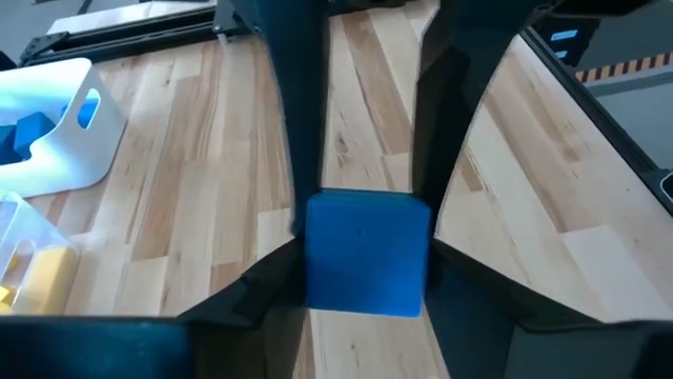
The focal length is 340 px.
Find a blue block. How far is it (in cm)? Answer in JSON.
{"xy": [368, 225], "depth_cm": 9.0}
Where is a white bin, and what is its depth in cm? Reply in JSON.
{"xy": [68, 163], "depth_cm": 35.7}
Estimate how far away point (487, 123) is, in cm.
37.7
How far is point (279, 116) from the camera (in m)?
0.43
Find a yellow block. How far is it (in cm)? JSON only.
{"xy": [43, 293], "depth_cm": 30.0}
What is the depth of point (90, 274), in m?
0.33
